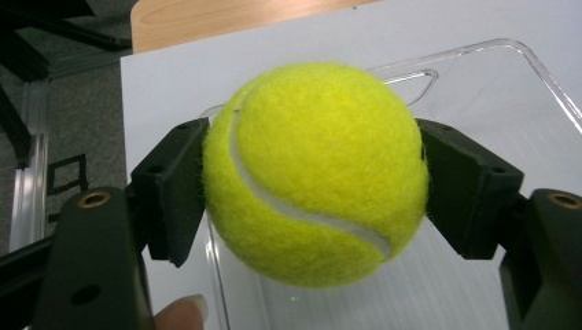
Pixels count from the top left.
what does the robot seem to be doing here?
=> it seems to be picking up a ball from a clear tray or placing it there.
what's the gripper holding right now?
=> a yellow-green tennis ball
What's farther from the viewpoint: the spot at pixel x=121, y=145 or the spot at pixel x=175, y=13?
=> spot at pixel x=121, y=145
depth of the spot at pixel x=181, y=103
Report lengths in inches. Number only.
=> 9.0
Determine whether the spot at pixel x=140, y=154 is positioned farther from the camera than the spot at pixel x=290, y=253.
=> Yes.
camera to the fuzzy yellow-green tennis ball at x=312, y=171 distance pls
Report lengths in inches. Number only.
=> 3.1
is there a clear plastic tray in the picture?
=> yes, there's a clear plastic tray on the white surface.
